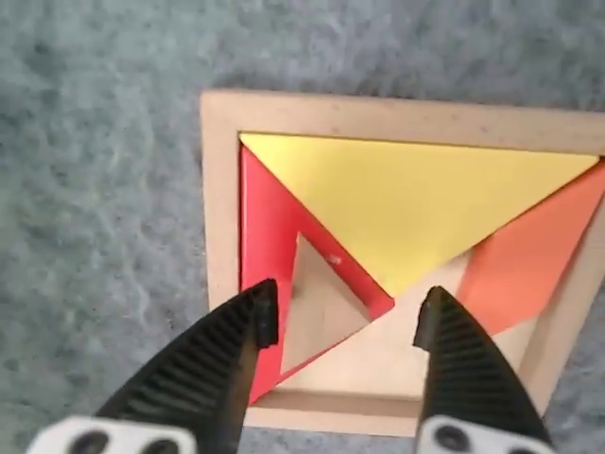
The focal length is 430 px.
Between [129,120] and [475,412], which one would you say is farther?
[129,120]

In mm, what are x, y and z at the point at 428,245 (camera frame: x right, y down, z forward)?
(34, 5, 126)

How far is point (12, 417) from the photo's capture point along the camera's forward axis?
0.174 metres

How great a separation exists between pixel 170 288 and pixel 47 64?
0.246ft

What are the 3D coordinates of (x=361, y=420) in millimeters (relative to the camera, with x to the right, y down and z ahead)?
(19, 72, 159)

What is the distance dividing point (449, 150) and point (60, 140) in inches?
4.33

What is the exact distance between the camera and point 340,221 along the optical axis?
4.84 inches

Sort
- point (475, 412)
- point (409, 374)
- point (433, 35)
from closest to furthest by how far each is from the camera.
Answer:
point (475, 412), point (433, 35), point (409, 374)

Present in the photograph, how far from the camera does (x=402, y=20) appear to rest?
0.109 meters

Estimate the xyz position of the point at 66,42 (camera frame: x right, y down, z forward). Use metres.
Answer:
(-0.065, -0.049, 0.113)

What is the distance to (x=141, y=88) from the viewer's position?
11.7cm

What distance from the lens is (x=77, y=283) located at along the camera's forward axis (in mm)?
145

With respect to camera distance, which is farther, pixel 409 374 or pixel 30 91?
pixel 409 374

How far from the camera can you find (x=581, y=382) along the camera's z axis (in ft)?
0.527

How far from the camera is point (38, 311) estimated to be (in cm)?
15.0

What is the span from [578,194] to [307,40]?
0.084 meters

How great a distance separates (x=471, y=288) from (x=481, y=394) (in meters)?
0.053

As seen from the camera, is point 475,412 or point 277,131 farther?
point 277,131

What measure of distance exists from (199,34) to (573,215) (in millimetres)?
113

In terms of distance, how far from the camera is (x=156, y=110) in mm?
120

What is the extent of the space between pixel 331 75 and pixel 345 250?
4.9 centimetres

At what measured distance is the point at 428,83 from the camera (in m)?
0.115

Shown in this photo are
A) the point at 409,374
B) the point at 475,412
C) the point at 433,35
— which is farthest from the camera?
the point at 409,374
